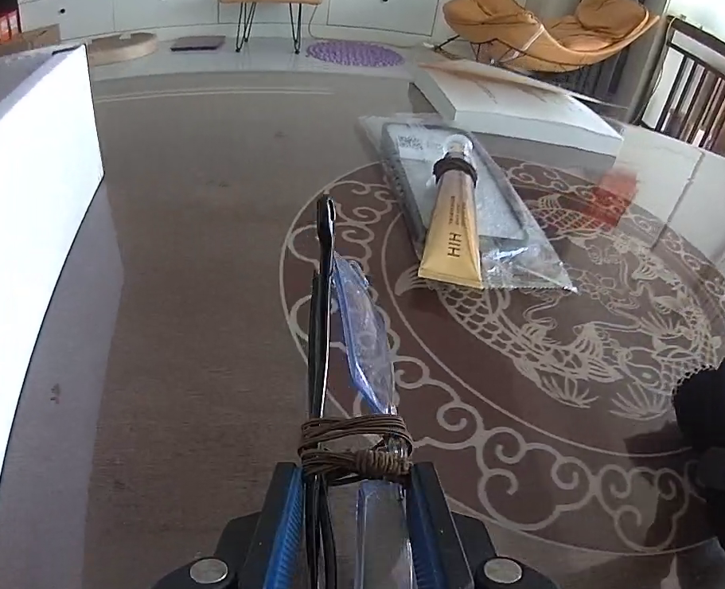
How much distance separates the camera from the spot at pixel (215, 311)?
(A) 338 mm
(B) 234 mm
B
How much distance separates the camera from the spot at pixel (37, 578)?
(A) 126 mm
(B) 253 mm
A
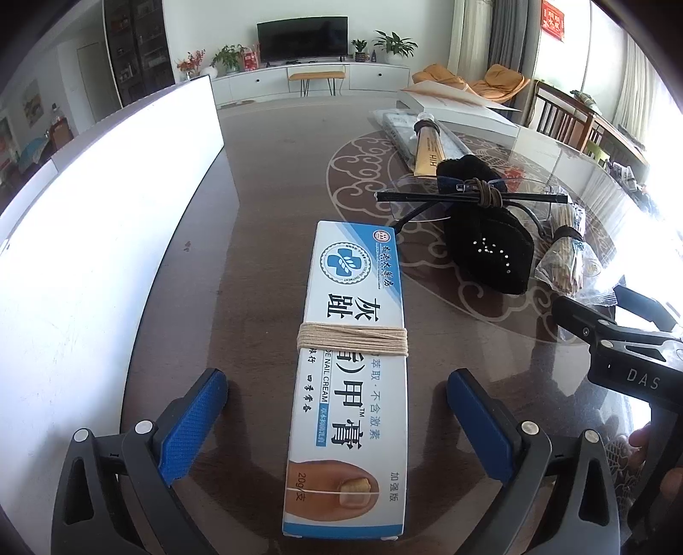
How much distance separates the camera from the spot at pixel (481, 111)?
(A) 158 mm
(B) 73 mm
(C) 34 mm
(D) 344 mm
D
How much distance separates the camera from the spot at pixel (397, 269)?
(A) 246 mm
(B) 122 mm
B
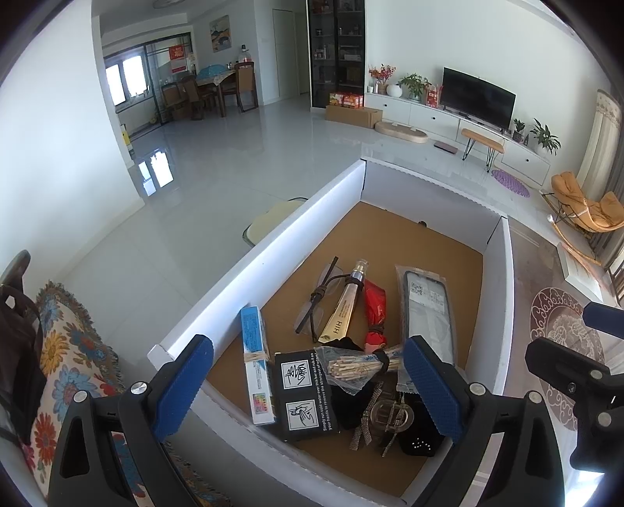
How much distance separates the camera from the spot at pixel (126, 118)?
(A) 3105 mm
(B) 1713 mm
A
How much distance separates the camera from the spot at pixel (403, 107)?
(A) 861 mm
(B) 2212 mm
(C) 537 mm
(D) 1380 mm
B
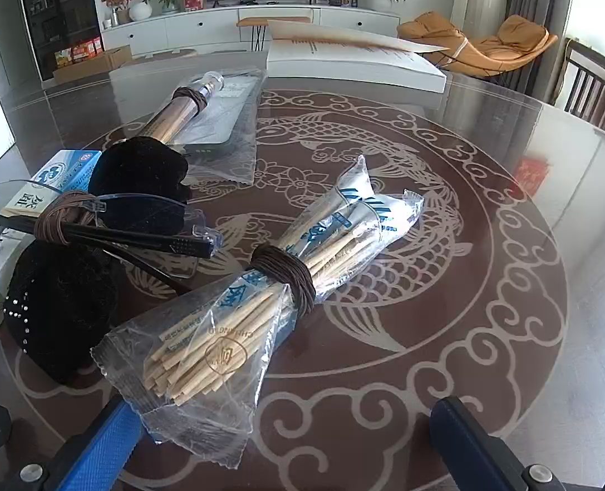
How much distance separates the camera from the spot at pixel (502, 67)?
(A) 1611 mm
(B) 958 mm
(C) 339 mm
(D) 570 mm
A
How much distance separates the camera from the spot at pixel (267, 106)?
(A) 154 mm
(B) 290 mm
B
